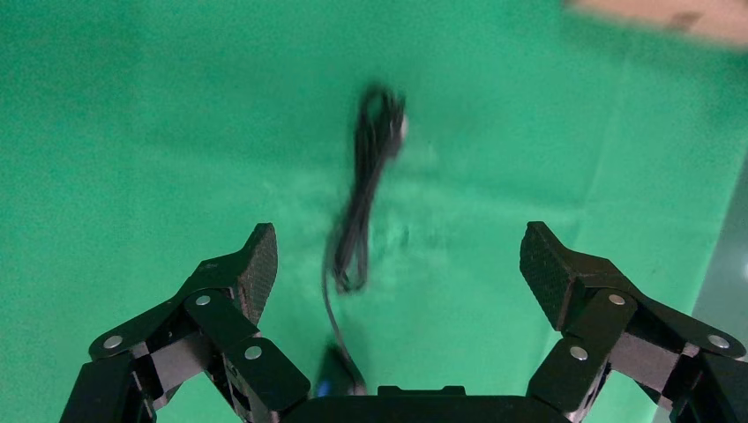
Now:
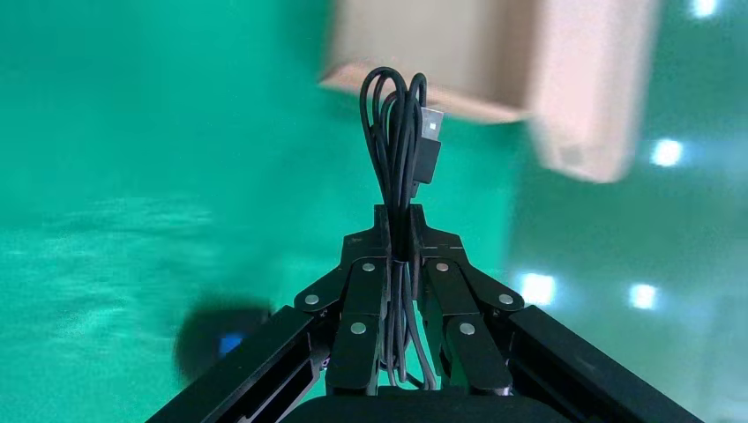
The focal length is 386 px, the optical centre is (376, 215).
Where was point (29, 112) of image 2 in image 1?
[260, 60]
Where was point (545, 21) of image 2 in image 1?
out of view
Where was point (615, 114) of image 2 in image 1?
out of view
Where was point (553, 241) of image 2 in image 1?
out of view
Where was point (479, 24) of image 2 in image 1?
out of view
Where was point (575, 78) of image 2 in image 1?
out of view
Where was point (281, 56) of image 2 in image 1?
out of view
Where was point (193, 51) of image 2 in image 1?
out of view
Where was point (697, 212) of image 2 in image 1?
out of view
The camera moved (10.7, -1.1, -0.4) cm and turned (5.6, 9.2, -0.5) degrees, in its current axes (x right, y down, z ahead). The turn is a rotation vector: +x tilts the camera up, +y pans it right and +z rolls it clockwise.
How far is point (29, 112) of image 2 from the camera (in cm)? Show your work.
Same point in image 1: (260, 60)
Lens distortion: small
Without the rotation = (260, 60) rotated by (-5.6, -9.2, 0.5) degrees = (195, 93)
Disparity in x = 195 - 29 = 166 px
Pixels from centre = 195 - 376 = -181 px
Depth = (focal length × move right - pixels from centre × move ahead) / disparity = (386 × 10.7 - (-181) × (-0.4)) / 166 = (4130.2 - 72.4) / 166 = 4057.8 / 166 = 24.4 cm
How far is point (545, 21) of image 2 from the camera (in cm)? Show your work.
Same point in image 1: out of view, so can't triangulate
Depth by eye ≈ 37.7 cm
